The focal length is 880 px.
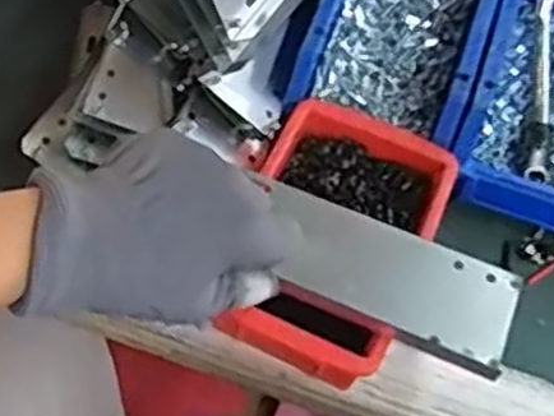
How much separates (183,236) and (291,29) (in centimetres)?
21.3

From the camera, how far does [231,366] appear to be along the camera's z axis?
0.503 m

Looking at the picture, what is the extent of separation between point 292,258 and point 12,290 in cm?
16.3

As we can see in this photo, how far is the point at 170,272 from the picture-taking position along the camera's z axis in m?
0.384

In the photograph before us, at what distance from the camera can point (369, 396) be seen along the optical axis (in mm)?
500

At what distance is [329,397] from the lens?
0.501 m

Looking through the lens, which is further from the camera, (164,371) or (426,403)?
(164,371)

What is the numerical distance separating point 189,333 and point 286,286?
76mm

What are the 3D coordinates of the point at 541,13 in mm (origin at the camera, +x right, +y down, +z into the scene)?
(167, -125, 583)

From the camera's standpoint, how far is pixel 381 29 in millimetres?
575

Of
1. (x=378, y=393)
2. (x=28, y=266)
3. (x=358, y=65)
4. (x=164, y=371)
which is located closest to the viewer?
(x=28, y=266)

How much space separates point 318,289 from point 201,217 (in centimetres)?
10.7

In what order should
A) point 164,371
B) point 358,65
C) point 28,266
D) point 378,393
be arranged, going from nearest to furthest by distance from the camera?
point 28,266 < point 378,393 < point 358,65 < point 164,371

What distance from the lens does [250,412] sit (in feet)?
2.847

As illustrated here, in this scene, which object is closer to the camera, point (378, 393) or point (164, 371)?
point (378, 393)

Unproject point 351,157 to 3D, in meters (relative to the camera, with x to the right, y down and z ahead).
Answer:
(0.043, -0.030, 0.531)

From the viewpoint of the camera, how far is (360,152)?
53.4 centimetres

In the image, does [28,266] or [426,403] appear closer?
[28,266]

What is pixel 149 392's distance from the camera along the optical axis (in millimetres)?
853

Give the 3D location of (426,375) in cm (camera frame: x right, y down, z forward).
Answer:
(8.0, 9.1, 50.7)

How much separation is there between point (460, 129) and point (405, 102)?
0.048m

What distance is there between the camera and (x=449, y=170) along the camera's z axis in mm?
518

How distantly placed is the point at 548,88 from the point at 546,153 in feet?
0.144
